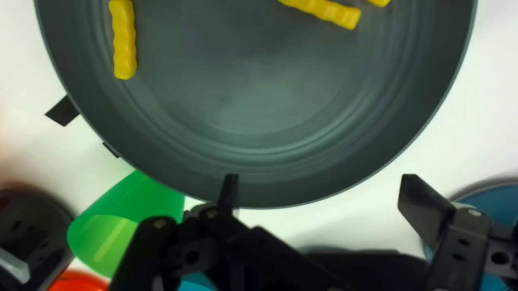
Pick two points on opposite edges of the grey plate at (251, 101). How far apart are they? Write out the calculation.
Physical size ≈ 24.3 cm
Opposite edges: (74, 104), (441, 104)
Size in pixels = 441 - 74 = 367 px
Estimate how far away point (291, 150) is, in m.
0.24
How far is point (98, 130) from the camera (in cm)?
22.0
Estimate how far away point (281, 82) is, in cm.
22.0
